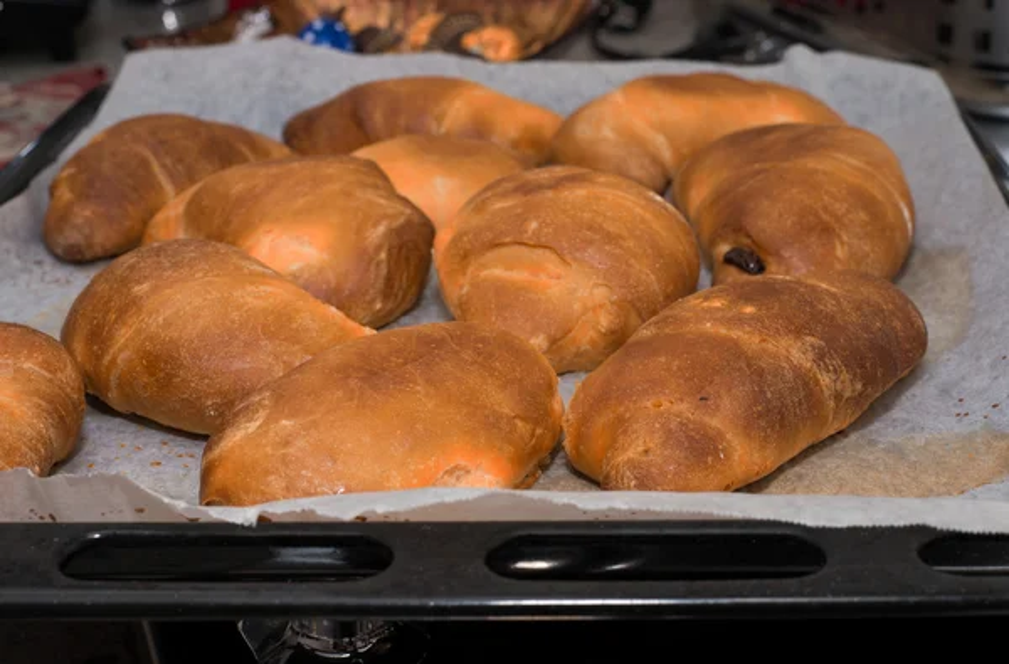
What's the z-distance of the golden brown bun located at (392,421) from the camera (inches)? A rough figure will do.
Answer: Roughly 25 inches
Report the longest visible dimension of the golden brown bun located at (392,421). (Unit: inches) A rough figure will do.
Answer: Roughly 5 inches
